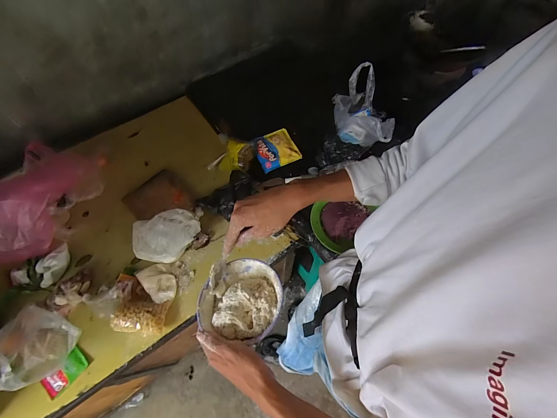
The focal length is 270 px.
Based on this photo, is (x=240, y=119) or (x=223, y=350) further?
(x=240, y=119)

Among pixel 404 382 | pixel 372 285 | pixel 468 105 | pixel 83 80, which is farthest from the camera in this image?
pixel 83 80

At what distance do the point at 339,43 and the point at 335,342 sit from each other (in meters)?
1.363

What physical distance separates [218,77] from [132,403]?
1.457 metres

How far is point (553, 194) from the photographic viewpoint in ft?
0.549

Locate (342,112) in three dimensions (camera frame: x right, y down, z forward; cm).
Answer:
(17.0, -25.3, 68.5)

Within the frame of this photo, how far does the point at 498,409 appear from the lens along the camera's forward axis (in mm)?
176

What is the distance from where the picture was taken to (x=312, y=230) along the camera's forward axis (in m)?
0.770

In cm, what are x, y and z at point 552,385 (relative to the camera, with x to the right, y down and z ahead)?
(15.9, 10.2, 14.7)

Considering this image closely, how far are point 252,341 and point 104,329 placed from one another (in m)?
0.508

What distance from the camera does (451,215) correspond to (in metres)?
0.256

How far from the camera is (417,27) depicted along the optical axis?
1265 millimetres

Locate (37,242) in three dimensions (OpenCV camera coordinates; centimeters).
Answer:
(-62.0, 8.6, 71.8)

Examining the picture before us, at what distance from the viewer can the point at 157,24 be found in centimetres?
87.5

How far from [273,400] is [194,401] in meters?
1.137

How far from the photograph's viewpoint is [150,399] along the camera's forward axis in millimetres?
1250

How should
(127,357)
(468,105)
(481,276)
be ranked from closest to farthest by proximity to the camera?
(481,276), (468,105), (127,357)

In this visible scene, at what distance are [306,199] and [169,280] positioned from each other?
1.674 ft

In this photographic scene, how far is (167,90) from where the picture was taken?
1044 mm

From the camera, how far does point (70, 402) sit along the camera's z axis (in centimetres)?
63.2

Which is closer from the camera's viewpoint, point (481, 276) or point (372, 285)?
point (481, 276)

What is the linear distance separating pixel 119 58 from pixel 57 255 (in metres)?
0.625

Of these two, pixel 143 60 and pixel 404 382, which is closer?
pixel 404 382
